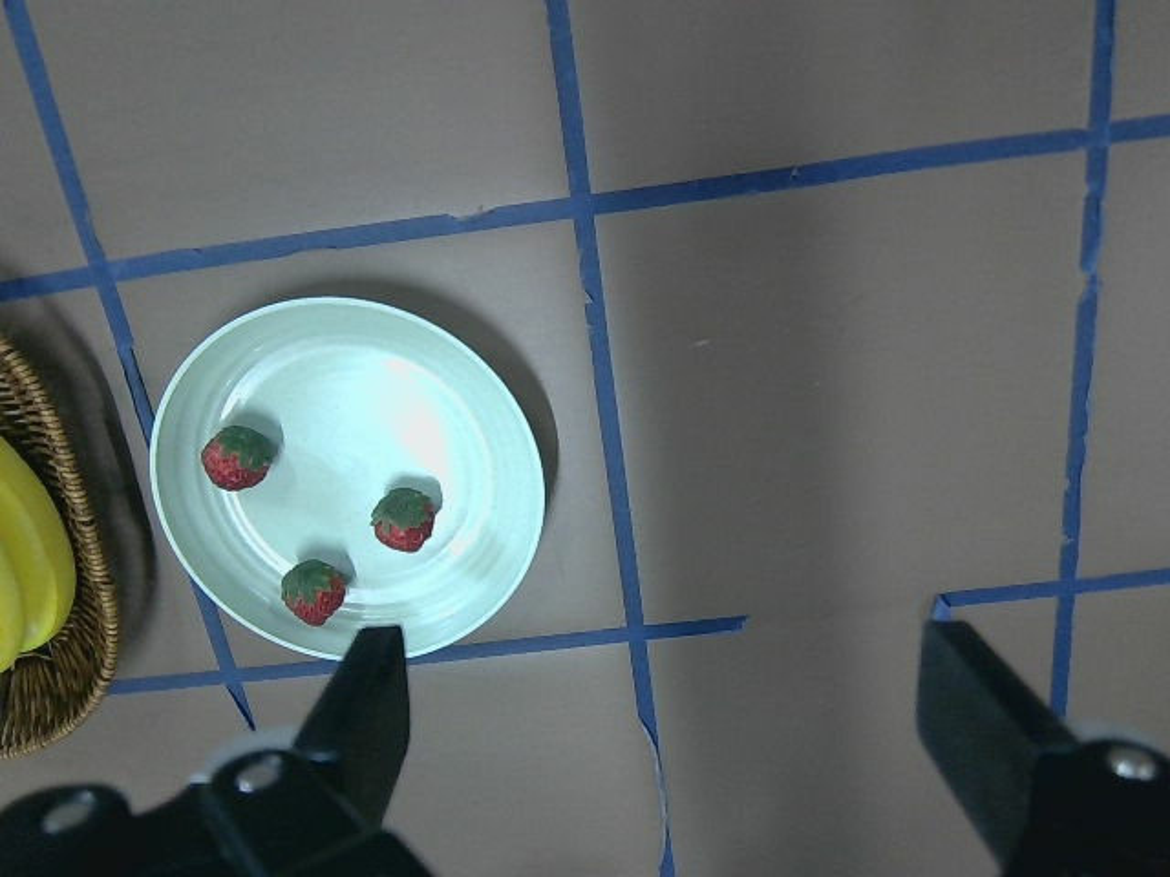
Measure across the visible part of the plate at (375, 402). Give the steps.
Real size ≈ 19.5 cm
Opposite edges: (152, 477), (542, 477)
Size in the image = 542 - 152 = 390 px
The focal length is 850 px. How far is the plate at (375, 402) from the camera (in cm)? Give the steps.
Depth = focal length · real size / size in the image = 850 · 19.5 / 390 = 42.5 cm
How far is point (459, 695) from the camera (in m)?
0.498
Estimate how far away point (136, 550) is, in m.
0.469
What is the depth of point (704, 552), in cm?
46.3
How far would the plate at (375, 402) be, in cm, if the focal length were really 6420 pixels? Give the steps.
Depth = focal length · real size / size in the image = 6420 · 19.5 / 390 = 321.0 cm
